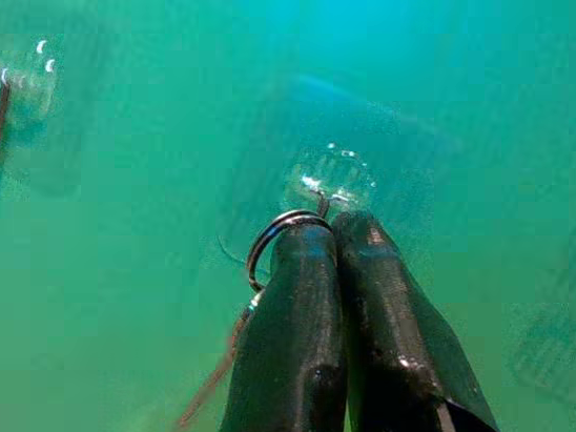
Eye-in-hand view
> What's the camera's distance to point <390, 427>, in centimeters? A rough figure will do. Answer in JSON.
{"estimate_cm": 6}
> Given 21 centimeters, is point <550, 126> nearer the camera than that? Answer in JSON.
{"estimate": true}
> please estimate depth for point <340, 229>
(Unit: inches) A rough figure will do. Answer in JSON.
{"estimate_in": 4}
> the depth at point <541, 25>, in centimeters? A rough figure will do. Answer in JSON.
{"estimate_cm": 11}
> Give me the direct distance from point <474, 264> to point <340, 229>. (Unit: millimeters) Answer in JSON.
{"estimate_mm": 55}
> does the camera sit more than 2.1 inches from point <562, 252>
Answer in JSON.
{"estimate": true}
